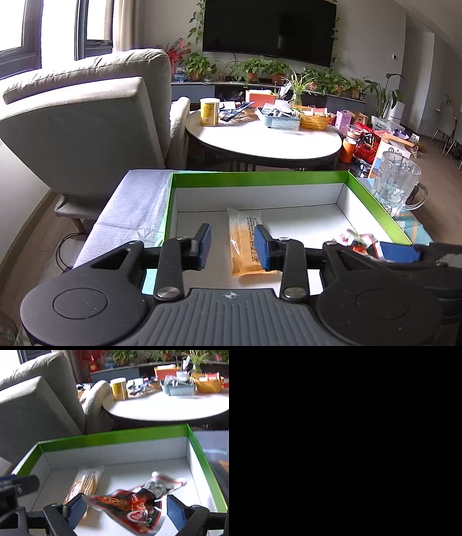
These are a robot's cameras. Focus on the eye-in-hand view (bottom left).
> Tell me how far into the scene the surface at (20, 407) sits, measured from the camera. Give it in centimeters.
51.8
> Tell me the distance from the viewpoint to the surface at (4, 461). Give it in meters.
1.235
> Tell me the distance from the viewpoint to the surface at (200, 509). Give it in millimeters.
82
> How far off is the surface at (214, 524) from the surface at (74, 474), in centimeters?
27.8
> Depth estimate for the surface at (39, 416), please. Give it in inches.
22.1
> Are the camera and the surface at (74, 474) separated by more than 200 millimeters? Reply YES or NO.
YES
